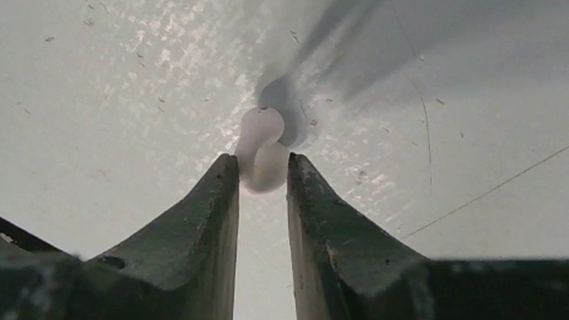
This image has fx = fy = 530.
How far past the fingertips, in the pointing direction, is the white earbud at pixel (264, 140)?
1.6 cm

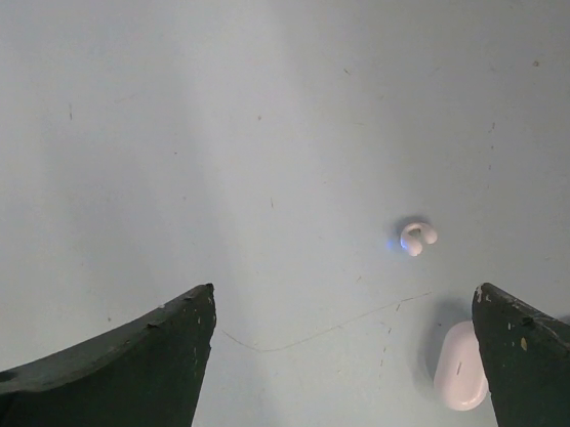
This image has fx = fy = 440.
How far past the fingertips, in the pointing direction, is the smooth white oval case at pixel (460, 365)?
5.5 cm

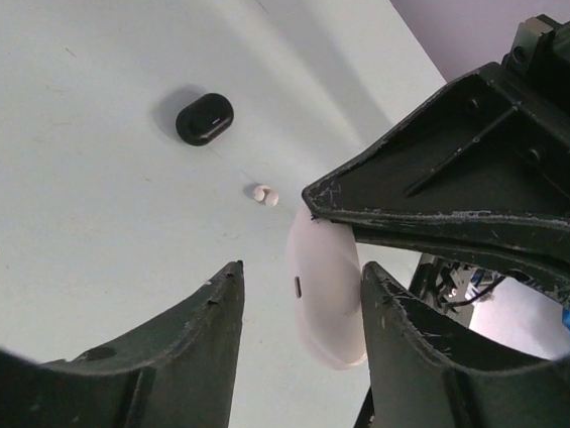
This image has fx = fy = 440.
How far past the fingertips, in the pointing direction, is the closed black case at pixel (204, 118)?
25.9 cm

